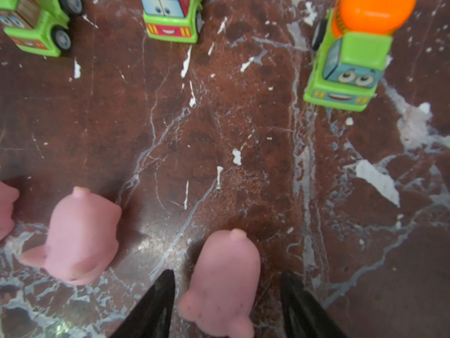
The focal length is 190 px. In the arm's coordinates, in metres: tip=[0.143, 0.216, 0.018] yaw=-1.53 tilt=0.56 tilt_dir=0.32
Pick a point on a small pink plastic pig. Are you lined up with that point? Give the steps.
Small pink plastic pig: pixel (216, 303)
Going straight down, the gripper lands at: (222, 279)
Offset right in the image ~ 0.000 m
Offset up in the image ~ -0.004 m
Image right, in the arm's axes = (cos(yaw), sin(yaw)) = (cos(-1.53), sin(-1.53)) = (0.041, -0.999)
Image up, in the arm's axes = (-sin(yaw), cos(yaw)) = (0.999, 0.041)
Move = offset right * image right + offset up * image up = 0.000 * (0.041, -0.999) + (-0.004) * (0.999, 0.041) = (-0.004, 0.000) m
Goal = tip + move = (0.143, 0.216) + (-0.004, 0.000) = (0.139, 0.216) m
Distance to move = sqrt((-0.004)**2 + 0.000**2) = 0.004 m
Lined up (within 0.02 m)? 0.004 < 0.02, so yes
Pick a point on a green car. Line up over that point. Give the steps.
Green car: pixel (349, 67)
Going straight down, the gripper lands at: (222, 279)
Offset right in the image ~ 0.056 m
Offset up in the image ~ 0.088 m
Image right, in the arm's axes = (cos(yaw), sin(yaw)) = (cos(-1.53), sin(-1.53)) = (0.041, -0.999)
Image up, in the arm's axes = (-sin(yaw), cos(yaw)) = (0.999, 0.041)
Move = offset right * image right + offset up * image up = 0.056 * (0.041, -0.999) + 0.088 * (0.999, 0.041) = (0.090, -0.052) m
Goal = tip + move = (0.143, 0.216) + (0.090, -0.052) = (0.233, 0.164) m
Distance to move = sqrt(0.090**2 + (-0.052)**2) = 0.104 m
Lined up before the move (within 0.02 m)? 0.104 >= 0.02, so no
